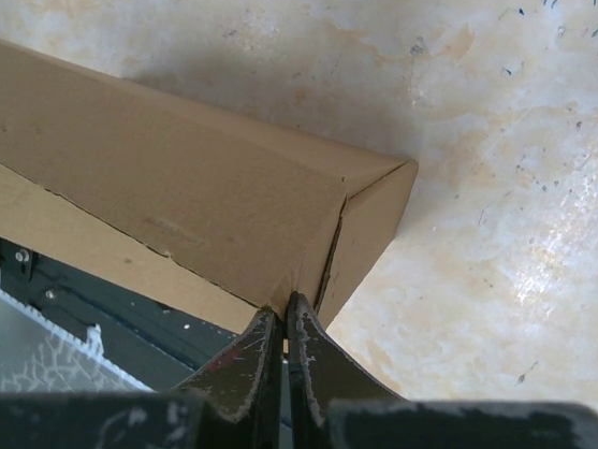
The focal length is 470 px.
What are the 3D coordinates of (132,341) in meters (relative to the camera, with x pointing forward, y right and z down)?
(0.469, -0.169, 0.119)

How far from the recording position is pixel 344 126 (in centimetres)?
33.8

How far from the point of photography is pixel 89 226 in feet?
0.67

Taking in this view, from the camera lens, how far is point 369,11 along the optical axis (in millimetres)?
312

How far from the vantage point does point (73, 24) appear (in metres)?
0.40

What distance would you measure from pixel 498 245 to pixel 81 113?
268 millimetres

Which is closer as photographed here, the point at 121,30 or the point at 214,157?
the point at 214,157

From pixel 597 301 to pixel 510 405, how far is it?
0.33m

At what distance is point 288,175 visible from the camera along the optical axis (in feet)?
0.51

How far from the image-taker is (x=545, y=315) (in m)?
0.32

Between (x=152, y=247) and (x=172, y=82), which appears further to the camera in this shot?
(x=172, y=82)

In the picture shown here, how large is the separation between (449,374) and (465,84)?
0.21m

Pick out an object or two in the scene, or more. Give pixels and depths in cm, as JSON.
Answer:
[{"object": "box", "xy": [113, 171], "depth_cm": 15.4}]

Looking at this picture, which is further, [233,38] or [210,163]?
[233,38]

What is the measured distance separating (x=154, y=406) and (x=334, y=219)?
0.404 feet

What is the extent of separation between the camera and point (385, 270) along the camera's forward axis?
35.4 centimetres

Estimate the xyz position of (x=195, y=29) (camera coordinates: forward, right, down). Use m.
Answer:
(0.362, -0.080, -0.150)

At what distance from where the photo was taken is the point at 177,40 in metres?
0.37
